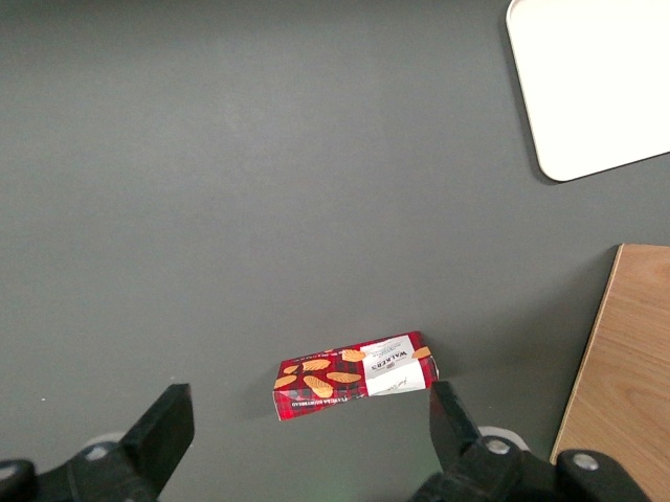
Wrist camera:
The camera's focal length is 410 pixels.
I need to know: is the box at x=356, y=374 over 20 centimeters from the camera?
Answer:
yes
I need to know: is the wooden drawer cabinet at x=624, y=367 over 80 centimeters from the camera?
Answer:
no
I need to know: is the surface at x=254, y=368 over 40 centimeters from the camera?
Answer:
yes
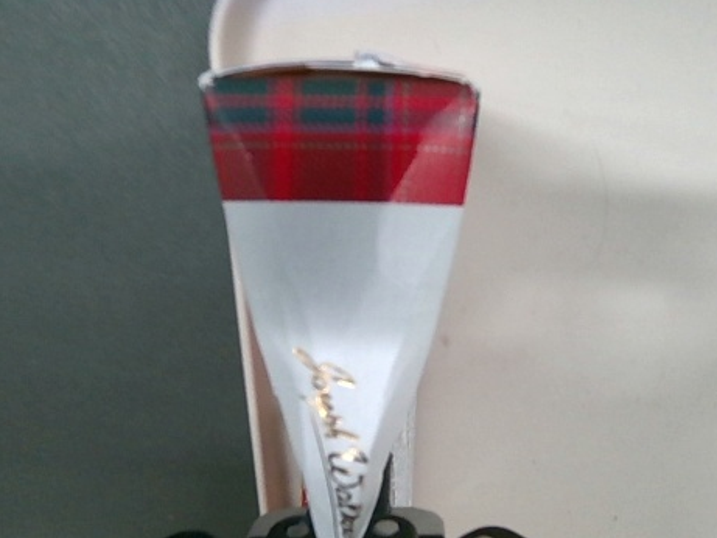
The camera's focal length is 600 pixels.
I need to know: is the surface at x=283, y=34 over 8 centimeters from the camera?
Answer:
yes
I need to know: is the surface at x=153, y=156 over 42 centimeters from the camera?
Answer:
no
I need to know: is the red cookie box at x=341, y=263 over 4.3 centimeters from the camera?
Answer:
yes
